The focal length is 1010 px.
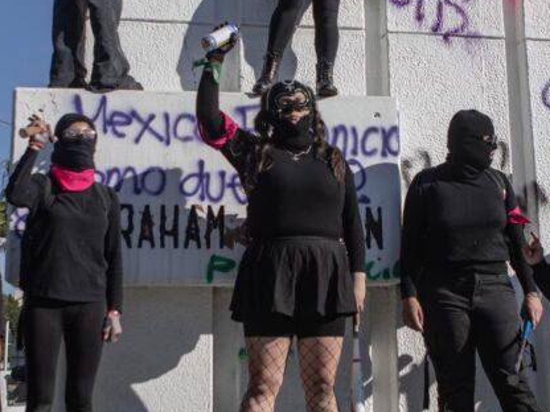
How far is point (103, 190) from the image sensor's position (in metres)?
5.15

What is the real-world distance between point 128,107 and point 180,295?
1156 mm

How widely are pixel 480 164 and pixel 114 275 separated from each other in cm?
212

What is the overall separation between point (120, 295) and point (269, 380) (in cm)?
85

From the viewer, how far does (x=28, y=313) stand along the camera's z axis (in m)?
4.82

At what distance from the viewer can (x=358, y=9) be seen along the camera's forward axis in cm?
664

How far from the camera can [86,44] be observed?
6.28 metres

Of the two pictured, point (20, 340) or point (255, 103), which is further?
point (255, 103)

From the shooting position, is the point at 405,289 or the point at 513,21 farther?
the point at 513,21

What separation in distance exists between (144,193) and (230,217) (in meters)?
0.53

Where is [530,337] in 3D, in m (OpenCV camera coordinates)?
(1.58, 0.81, 6.27)

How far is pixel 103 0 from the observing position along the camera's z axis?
6.07 m

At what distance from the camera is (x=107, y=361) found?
5930 mm

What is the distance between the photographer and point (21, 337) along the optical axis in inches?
192

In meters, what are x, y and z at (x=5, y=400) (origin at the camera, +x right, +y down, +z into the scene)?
(-6.43, 4.63, 24.91)

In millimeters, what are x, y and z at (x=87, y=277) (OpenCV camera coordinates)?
(-886, 336, 4865)

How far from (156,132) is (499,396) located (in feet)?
8.09

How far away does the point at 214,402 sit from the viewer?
6.09 m

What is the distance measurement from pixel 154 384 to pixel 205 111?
167cm

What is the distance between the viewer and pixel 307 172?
503cm
